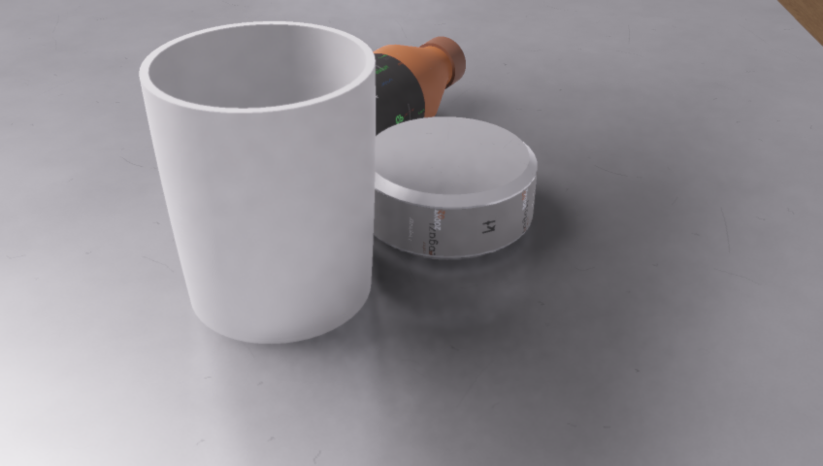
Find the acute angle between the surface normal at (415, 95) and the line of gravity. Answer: Roughly 68 deg.
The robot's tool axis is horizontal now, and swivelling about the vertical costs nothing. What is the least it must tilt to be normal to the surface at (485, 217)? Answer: Roughly 0 deg.
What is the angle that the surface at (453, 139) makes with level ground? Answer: Roughly 0 deg.
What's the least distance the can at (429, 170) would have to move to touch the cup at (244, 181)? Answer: Roughly 1.0 cm.
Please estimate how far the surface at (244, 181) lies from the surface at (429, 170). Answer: Roughly 11.5 cm.
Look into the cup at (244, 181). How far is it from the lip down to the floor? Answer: Roughly 10.0 cm.
